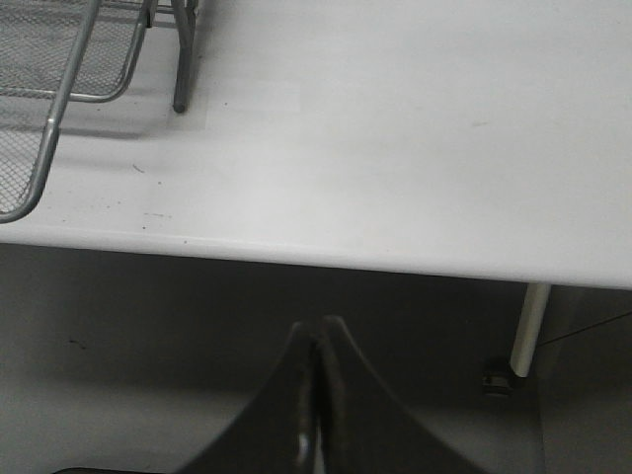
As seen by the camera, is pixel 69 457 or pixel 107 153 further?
pixel 69 457

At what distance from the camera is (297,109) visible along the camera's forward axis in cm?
40.0

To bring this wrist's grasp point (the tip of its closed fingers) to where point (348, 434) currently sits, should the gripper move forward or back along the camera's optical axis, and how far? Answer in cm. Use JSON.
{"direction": "back", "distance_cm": 4.9}

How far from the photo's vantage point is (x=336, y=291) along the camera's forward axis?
103.9cm

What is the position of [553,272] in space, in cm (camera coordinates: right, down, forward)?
(17.3, 3.3, 35.2)

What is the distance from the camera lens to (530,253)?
0.356 m

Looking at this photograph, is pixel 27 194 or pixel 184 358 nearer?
pixel 27 194

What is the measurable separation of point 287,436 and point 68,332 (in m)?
1.096

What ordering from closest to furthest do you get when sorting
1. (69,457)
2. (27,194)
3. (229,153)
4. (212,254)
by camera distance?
(27,194), (212,254), (229,153), (69,457)

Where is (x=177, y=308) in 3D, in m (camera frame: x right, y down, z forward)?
(-0.287, 0.176, 1.031)

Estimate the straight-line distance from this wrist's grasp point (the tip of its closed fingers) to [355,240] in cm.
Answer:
24.3

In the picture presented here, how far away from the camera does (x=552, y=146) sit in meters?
0.392

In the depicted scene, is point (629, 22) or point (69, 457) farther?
point (69, 457)

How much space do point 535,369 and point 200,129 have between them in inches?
32.45

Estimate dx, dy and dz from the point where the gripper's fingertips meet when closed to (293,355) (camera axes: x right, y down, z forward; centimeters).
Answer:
(-0.7, -0.7, -2.3)

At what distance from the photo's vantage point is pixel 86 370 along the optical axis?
0.995 meters

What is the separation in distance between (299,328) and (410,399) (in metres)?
0.939

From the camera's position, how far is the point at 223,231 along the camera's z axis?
0.356 meters

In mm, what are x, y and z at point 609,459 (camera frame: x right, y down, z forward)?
(399, 314, 656)

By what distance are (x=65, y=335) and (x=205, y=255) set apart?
0.821 metres

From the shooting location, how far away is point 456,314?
1022 mm

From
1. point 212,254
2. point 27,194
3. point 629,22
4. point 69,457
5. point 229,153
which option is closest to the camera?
point 27,194

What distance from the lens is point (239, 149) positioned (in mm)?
383

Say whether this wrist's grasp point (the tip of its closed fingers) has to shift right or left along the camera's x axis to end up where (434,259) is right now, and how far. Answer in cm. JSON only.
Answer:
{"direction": "right", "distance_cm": 8.5}

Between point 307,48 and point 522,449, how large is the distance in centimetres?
86.3

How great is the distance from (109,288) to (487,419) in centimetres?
81.6

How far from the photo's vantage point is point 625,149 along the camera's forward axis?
15.47 inches
